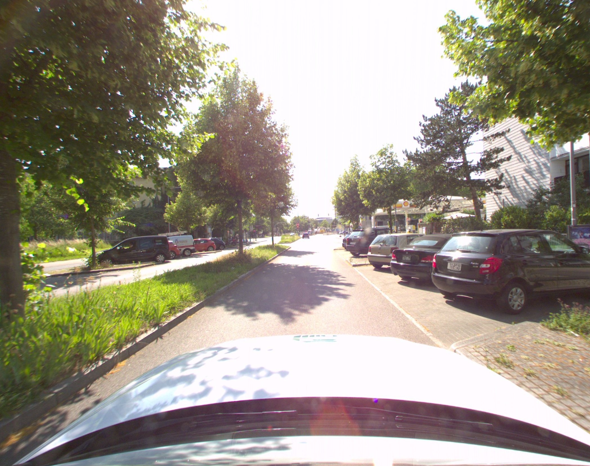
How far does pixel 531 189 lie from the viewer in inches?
843

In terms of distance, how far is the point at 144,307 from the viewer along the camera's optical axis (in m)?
4.90

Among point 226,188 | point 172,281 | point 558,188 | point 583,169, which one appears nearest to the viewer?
point 172,281

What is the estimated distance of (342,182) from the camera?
2476cm

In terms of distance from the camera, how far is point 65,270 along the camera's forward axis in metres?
16.4

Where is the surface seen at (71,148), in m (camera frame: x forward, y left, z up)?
(3.47, 2.69, 1.01)

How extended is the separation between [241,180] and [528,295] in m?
10.6

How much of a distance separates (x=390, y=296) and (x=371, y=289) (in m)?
0.78

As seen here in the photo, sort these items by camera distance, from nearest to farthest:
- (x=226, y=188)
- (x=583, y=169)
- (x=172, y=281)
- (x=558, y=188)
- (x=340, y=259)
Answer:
1. (x=172, y=281)
2. (x=226, y=188)
3. (x=340, y=259)
4. (x=558, y=188)
5. (x=583, y=169)

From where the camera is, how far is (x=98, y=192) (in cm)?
383

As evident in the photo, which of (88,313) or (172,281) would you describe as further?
(172,281)

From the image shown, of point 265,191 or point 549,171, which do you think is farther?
point 549,171

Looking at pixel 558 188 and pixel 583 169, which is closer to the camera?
pixel 558 188

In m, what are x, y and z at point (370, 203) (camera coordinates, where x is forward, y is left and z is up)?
(13.59, -3.83, 1.48)

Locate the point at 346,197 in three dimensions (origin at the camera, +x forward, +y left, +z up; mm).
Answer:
(23478, -4558, 3114)

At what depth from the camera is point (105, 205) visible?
49.3 ft

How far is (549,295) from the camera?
16.7 feet

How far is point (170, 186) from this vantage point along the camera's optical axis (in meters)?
4.42

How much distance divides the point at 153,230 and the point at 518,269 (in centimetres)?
4693

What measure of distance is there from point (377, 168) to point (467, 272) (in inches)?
397

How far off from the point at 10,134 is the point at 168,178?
1.66 m

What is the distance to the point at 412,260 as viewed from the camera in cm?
731

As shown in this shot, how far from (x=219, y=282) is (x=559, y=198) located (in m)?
21.1
